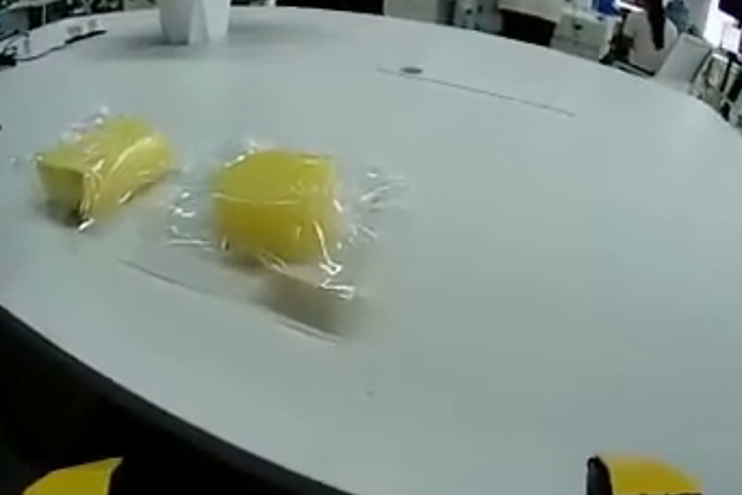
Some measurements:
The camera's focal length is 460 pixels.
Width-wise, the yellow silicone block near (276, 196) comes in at 73mm.
